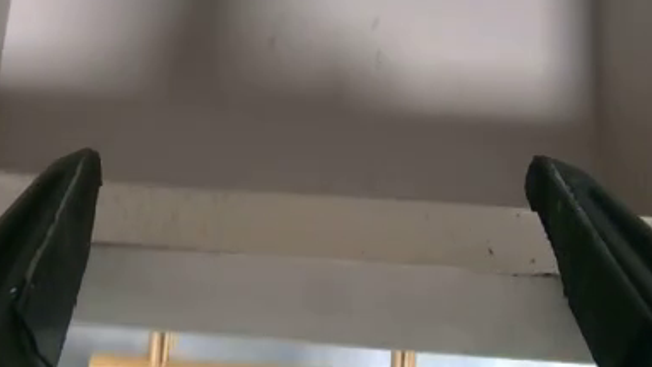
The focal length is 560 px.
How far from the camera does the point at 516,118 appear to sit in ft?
0.994

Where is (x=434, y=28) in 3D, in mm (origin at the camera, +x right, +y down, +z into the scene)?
(57, -84, 310)

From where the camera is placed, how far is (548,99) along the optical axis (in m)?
0.306

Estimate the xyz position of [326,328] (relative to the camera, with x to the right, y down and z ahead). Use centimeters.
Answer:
(0.0, 3.3, 12.7)

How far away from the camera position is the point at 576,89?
0.307 metres

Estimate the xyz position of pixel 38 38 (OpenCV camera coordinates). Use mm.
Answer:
(-159, -80, 295)

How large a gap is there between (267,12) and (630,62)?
0.184 m

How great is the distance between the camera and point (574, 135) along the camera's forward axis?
0.992 ft

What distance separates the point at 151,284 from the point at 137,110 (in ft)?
0.638

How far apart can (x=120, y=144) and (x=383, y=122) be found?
0.461 ft

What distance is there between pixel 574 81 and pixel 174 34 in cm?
21.6

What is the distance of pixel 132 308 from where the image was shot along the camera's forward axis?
0.122 m

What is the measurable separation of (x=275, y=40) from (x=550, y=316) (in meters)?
0.222

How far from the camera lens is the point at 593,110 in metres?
0.306

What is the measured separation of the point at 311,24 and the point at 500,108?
111mm

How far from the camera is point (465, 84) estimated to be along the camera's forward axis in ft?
1.001

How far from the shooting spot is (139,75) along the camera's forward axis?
0.979 ft

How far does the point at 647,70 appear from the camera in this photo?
26.9 cm
